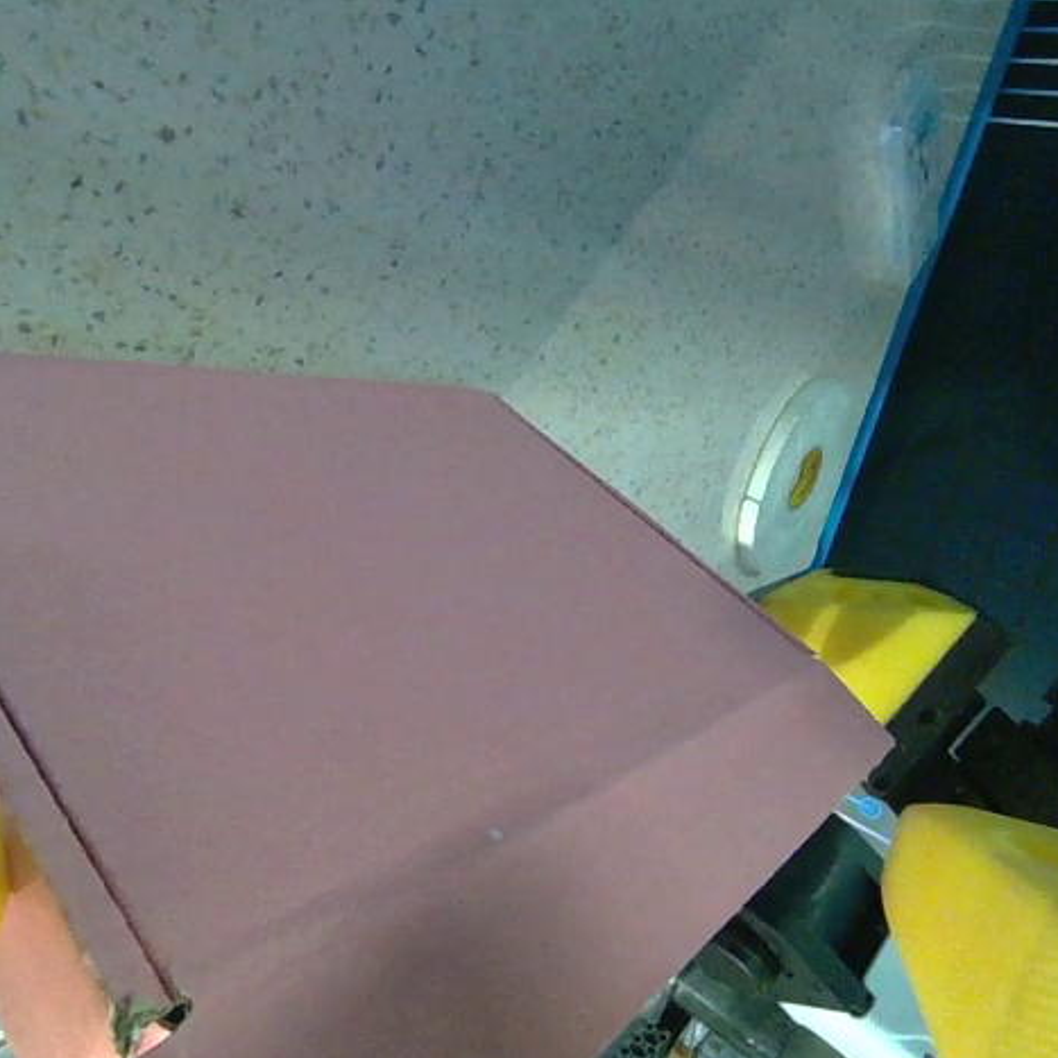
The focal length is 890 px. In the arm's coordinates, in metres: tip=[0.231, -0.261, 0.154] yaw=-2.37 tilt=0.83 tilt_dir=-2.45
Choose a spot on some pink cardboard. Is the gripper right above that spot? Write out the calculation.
Pink cardboard: pixel (381, 748)
Spot straight below the gripper: (213, 671)
Error right in the picture ≈ 0.013 m
Error up in the picture ≈ -0.011 m
Picture right, in the arm's axes = (cos(yaw), sin(yaw)) = (cos(-2.37), sin(-2.37)) = (-0.717, -0.697)
Picture up, in the arm's axes = (-sin(yaw), cos(yaw)) = (0.697, -0.717)
Move = error right × picture right + error up × picture up = 0.013 × (-0.717, -0.697) + (-0.011) × (0.697, -0.717) = (-0.017, -0.001) m
New position = tip + move = (0.231, -0.261) + (-0.017, -0.001) = (0.214, -0.262) m
Distance to move = √((-0.017)² + (-0.001)²) = 0.017 m
Lined up (within 0.02 m)? 0.017 < 0.02, so yes
